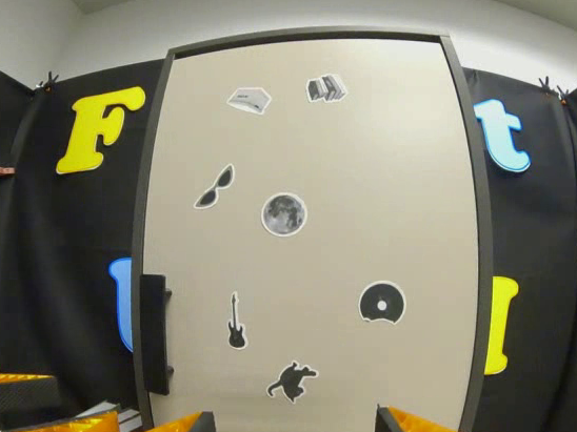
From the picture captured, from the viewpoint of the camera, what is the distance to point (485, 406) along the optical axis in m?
0.647

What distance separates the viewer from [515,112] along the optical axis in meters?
0.876

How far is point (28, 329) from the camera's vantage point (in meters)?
0.693

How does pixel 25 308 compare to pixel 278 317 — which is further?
pixel 25 308

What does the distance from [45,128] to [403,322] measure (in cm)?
115.0

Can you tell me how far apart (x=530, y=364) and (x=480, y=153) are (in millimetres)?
777

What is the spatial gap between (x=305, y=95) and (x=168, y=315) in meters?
0.306

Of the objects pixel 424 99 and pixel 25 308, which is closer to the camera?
pixel 424 99

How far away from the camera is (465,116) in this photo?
0.305 m

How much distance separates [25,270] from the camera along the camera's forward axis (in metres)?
0.738

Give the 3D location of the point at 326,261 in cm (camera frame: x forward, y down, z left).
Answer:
(30.4, 4.7, -3.5)

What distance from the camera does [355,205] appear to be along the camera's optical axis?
310 mm

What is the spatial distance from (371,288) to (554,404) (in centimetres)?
89.2

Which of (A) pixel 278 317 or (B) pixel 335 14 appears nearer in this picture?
(A) pixel 278 317

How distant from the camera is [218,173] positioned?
0.348 metres

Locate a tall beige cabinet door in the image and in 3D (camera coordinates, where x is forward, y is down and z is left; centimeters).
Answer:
(319, 296), at (29.8, 8.3, -2.9)

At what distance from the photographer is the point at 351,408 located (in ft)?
0.871

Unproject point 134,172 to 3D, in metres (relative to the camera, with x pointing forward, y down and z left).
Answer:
(0.792, -0.135, 0.389)
